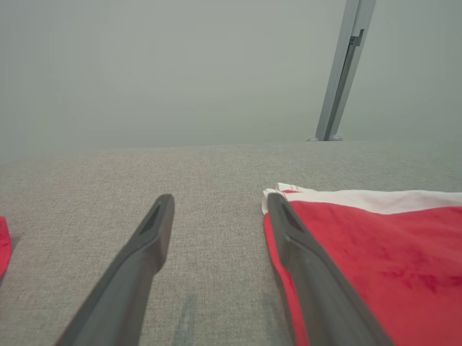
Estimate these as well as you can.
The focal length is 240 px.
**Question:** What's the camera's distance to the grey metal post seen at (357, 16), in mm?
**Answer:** About 510 mm.

